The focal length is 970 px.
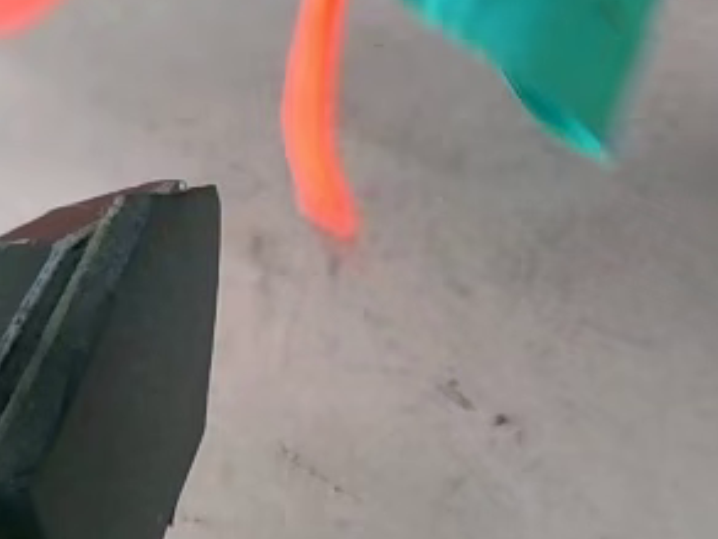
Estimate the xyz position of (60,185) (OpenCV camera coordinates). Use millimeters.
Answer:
(-65, -19, 218)

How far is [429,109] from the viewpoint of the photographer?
25.2cm

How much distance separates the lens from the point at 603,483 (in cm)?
18.8

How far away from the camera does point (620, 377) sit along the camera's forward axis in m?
0.205

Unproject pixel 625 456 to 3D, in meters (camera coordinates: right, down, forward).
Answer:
(0.053, 0.037, 0.193)

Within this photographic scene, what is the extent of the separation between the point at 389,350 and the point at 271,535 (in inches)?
1.79

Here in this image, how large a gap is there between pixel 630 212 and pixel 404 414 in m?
0.087

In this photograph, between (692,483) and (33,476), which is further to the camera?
(692,483)

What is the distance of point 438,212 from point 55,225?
0.505 ft

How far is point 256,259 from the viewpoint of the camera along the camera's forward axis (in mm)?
211

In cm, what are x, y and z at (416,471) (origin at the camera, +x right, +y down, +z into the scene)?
(1.1, 3.7, 18.5)

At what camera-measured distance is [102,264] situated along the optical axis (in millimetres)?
74

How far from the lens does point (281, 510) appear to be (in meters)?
0.176

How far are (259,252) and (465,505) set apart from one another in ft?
0.228

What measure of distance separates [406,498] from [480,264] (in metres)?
0.061

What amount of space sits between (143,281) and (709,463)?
0.150m

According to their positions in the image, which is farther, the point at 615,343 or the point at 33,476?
the point at 615,343

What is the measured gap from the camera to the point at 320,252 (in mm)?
215

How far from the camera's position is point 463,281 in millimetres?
216

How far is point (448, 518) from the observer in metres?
0.180

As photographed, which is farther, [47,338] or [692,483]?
[692,483]
